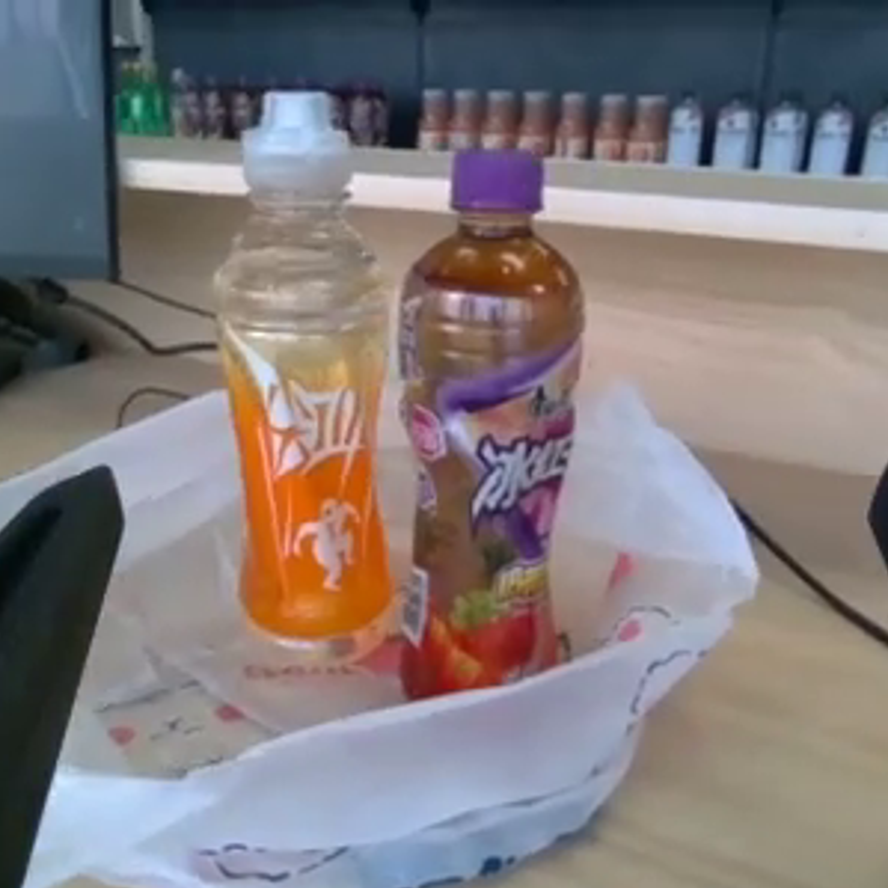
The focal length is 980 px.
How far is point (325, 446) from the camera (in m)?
0.39
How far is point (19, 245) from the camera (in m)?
0.65
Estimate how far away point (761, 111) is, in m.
1.99
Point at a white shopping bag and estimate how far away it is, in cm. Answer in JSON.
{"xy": [268, 788], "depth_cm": 29.8}
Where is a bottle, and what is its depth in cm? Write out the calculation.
Position in the image: (491, 292)
Edges: (408, 426), (571, 426)
Size in the image = 571 - 408 = 163 px
True size ≈ 5.7 cm
Distance = focal length · true size / size in the image = 980 · 5.7 / 163 = 34.3 cm
